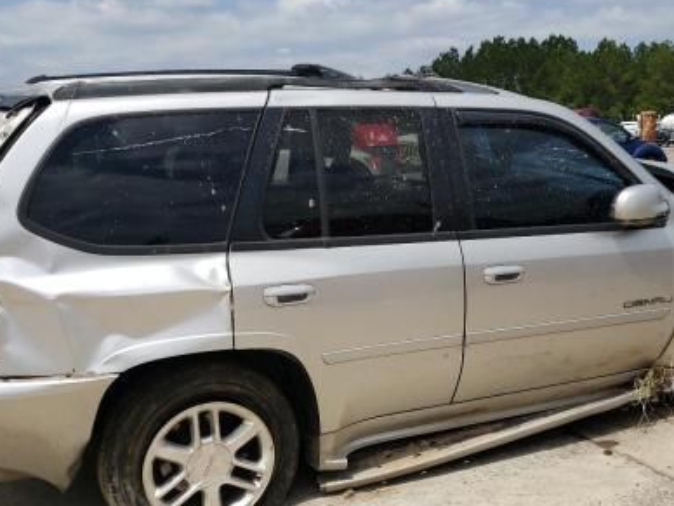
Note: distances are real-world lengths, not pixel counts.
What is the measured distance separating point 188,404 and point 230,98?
1199mm

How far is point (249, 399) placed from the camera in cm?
364

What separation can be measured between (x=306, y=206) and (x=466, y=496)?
1.41 meters

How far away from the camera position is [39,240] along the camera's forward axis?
132 inches

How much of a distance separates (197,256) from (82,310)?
1.50ft

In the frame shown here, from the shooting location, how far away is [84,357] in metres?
3.36

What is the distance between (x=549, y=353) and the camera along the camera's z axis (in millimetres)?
4210

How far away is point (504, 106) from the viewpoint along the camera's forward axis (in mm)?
4244

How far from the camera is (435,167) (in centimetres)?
398

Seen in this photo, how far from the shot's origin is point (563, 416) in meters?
4.31

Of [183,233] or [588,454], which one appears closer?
[183,233]

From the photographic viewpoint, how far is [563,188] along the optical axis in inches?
169

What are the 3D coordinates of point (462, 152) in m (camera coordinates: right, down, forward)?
(0.54, -0.43, 4.06)

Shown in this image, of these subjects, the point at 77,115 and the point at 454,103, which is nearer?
the point at 77,115

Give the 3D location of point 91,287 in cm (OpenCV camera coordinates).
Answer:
(-87, 12, 335)

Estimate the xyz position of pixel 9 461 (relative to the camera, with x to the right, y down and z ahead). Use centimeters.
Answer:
(-119, 76, 342)

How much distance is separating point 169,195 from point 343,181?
70 cm

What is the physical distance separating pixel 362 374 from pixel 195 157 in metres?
1.08

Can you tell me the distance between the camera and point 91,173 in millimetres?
3457

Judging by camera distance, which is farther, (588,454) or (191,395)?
(588,454)

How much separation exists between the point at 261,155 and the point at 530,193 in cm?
127
